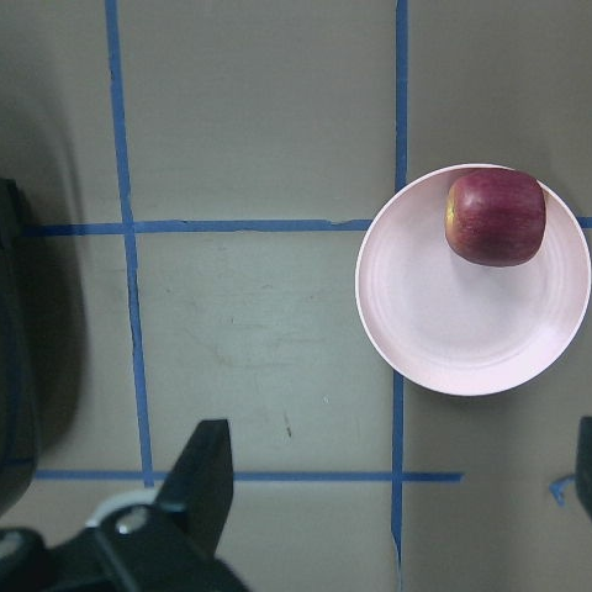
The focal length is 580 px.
The side of the gripper that the dark red apple is on is the right.
Only counting the approach direction, the dark red apple is forward of the fingertip plane by 0.28 m.
The horizontal offset in the image from the tool tip to the plate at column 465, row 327 is 0.07 m to the right.
In the tool frame, the up-or-down offset from the tool line to the dark red apple is 0.04 m up.
